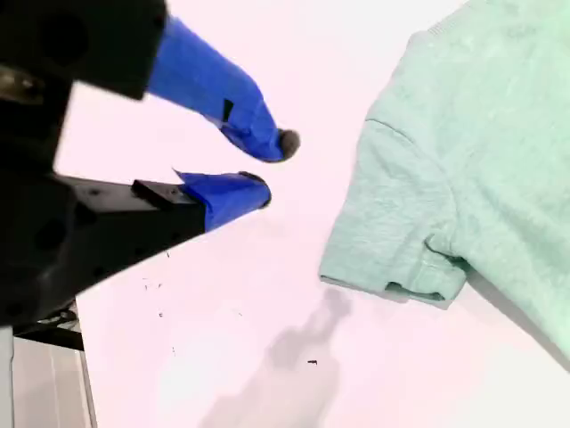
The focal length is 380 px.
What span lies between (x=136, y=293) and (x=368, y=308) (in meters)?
0.17

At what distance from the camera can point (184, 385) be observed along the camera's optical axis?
20.5 centimetres

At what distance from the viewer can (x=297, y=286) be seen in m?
0.19

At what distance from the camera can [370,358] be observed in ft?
0.52

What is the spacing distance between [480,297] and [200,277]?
0.519ft

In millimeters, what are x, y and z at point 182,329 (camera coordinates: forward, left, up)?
(224, 71, -78)

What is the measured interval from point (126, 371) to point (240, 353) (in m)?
0.09

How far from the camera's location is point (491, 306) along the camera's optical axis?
0.14 m

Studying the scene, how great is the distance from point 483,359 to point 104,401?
222 mm

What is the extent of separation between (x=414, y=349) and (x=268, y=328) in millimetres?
73

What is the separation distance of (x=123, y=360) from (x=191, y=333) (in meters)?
0.06

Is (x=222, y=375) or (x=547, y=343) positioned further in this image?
(x=222, y=375)

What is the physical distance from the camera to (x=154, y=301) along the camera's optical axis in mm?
250

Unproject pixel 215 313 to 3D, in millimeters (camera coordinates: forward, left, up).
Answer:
(215, 50, -66)

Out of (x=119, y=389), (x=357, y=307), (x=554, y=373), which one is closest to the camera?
(x=554, y=373)

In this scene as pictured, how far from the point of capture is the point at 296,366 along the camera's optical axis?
0.17 metres

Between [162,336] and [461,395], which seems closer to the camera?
[461,395]

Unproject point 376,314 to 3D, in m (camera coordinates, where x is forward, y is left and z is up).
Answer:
(0.164, -0.031, -0.051)

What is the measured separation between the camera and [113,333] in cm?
26.2

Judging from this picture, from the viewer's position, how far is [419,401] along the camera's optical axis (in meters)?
0.14

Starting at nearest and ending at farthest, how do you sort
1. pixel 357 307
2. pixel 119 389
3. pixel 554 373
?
pixel 554 373
pixel 357 307
pixel 119 389

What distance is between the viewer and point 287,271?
0.660 ft

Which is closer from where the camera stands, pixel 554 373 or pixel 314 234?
pixel 554 373
